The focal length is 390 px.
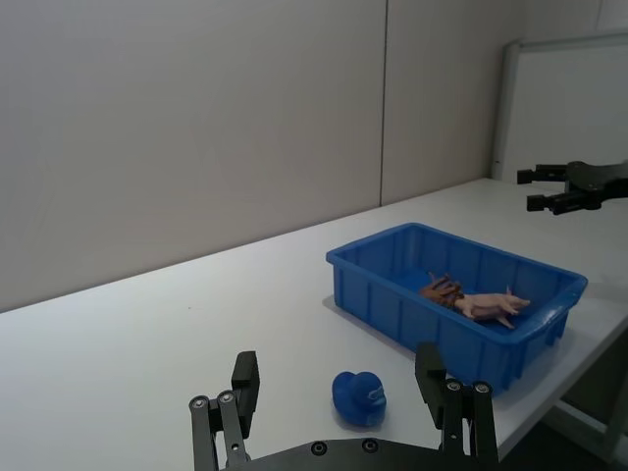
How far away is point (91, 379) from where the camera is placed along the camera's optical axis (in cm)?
37.2

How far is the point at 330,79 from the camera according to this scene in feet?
2.330

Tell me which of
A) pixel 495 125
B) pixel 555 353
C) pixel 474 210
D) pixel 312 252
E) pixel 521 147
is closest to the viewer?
pixel 555 353

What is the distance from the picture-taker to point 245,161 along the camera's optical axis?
64.9 centimetres

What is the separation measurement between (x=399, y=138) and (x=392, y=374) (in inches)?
23.91

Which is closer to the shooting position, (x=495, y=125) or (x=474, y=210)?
(x=474, y=210)

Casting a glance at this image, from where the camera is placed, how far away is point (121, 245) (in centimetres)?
56.0

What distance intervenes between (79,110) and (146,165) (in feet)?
0.345

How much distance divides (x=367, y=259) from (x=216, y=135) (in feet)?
0.998

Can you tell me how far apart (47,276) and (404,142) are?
0.719m

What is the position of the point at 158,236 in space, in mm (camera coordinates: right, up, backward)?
(-241, -10, -591)

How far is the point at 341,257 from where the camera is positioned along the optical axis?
0.489m

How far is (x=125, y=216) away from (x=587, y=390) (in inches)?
41.87

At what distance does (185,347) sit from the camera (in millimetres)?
418

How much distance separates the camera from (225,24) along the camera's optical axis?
1.863 ft

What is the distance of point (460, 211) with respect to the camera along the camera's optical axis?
83.5 cm

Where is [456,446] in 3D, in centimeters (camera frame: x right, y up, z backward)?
(5.1, -7.8, -13.8)

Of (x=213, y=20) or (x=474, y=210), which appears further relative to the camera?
(x=474, y=210)

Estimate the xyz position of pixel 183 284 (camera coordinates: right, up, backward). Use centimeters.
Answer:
(-18.8, -7.6, -54.9)

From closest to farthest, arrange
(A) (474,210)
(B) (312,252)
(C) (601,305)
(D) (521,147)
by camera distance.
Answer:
(C) (601,305) < (B) (312,252) < (A) (474,210) < (D) (521,147)

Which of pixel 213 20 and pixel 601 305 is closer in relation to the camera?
pixel 601 305

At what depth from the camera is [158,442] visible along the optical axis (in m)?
0.308

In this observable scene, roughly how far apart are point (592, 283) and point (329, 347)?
39.6 cm
